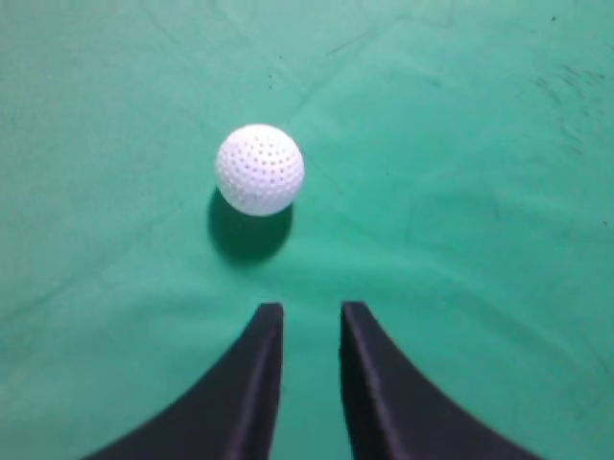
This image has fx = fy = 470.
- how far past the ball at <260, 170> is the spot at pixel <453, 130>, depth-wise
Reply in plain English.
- Around 6.2 cm, I think.
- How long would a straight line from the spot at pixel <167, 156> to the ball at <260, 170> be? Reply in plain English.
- Close to 6.1 cm.
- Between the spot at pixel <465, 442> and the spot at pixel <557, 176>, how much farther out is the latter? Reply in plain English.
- The spot at pixel <557, 176> sits 19.7 cm further back.
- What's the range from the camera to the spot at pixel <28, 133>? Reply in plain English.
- Looks like 22.1 cm.
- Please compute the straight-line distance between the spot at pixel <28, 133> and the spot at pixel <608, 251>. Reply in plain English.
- It's about 30.0 cm.
